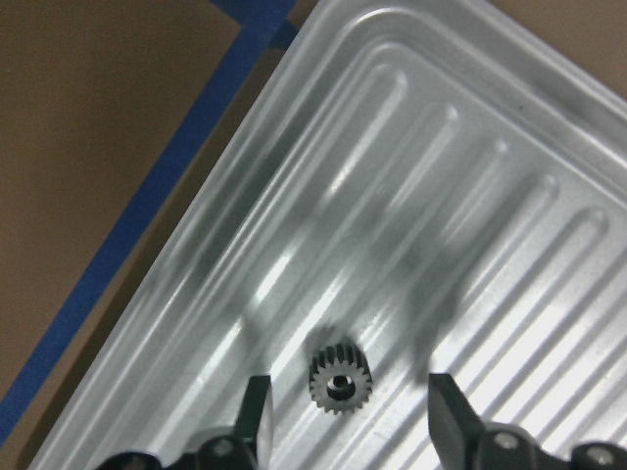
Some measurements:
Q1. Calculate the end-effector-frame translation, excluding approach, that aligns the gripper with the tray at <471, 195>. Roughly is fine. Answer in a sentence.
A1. Along its own axes, the gripper should go toward the tray at <471, 195> by 39 mm right and 71 mm up.

